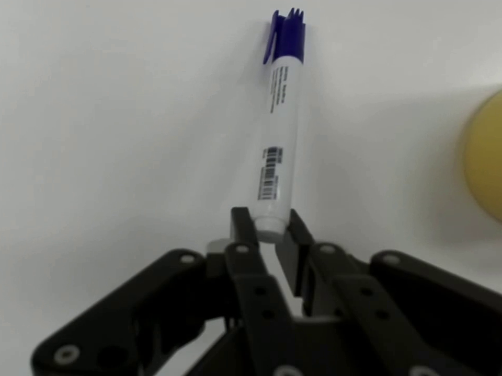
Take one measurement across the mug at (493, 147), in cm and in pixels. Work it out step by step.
True size ~ 7.1 cm
Edge pixels: (493, 94), (493, 217)
Apparent size = 217 - 94 = 123 px
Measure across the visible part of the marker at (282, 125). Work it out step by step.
True size ~ 1.6 cm
Edge pixels: (261, 123), (297, 127)
Apparent size = sqrt((297 - 261)**2 + (127 - 123)**2) = 36 px
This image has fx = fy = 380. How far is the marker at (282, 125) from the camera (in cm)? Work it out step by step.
Distance = focal length * true size / apparent size = 380 * 1.6 / 36 = 16.9 cm
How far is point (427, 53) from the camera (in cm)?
22.0
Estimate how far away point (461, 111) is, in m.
0.223
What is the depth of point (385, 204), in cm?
23.1
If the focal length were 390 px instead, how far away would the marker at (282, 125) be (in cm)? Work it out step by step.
Distance = focal length * true size / apparent size = 390 * 1.6 / 36 = 17.3 cm
